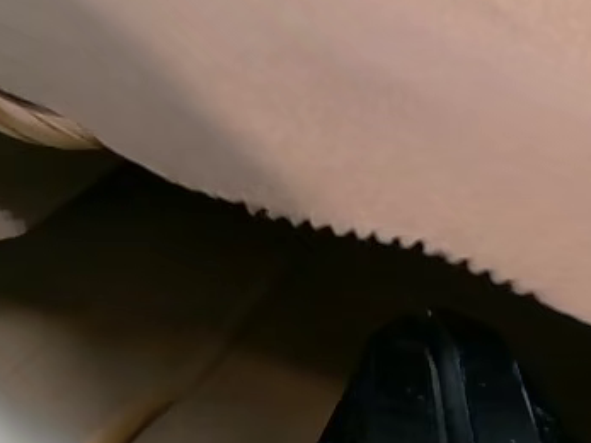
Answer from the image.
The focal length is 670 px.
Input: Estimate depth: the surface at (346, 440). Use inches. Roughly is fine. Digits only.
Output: 3
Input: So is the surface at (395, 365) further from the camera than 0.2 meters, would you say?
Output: no
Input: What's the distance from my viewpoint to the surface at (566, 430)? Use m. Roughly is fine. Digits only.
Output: 0.07
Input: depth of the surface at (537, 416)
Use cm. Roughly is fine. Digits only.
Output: 7
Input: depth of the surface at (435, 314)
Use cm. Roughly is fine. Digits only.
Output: 8
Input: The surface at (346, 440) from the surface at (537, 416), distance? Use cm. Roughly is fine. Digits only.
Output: 2
